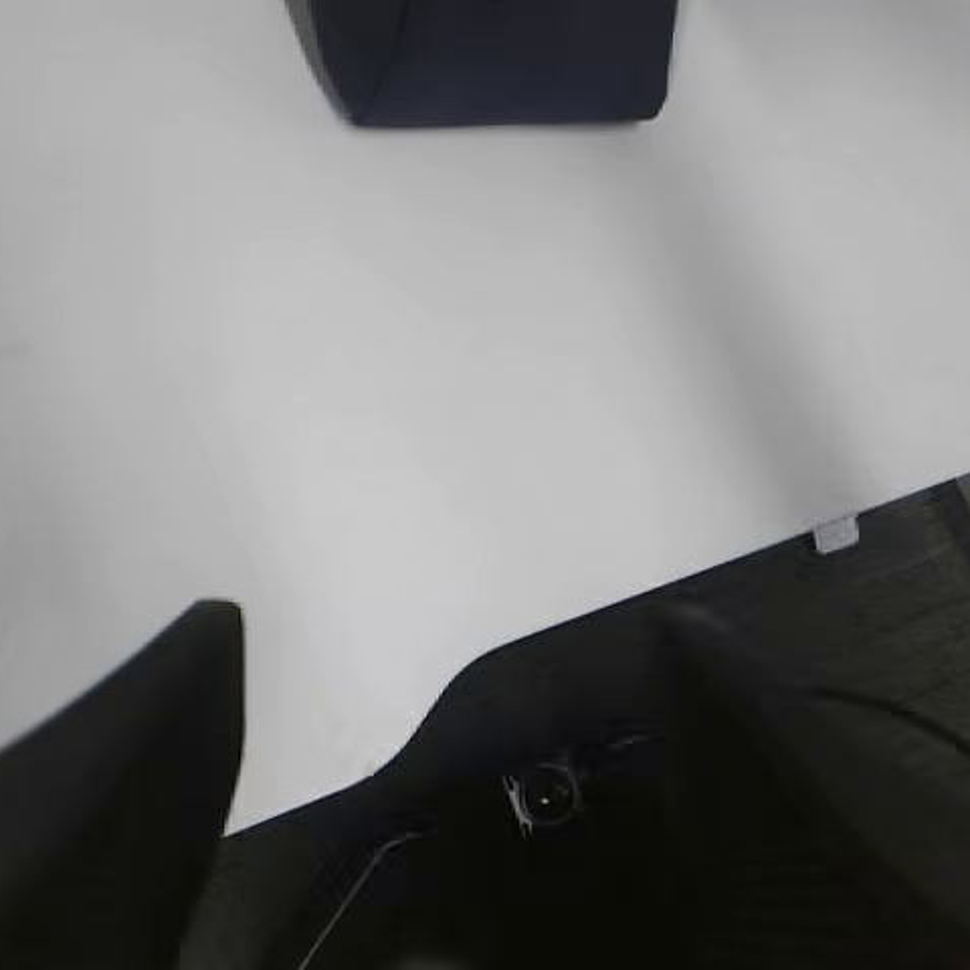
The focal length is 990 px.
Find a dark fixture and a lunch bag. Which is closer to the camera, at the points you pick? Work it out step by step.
Dark fixture: at (550, 795), depth ≈ 90.1 cm
Lunch bag: at (500, 61), depth ≈ 35.7 cm
Depths: 35.7 < 90.1
Closer: lunch bag
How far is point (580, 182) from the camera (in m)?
0.41
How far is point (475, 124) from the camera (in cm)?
39.9
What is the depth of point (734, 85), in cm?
43.9
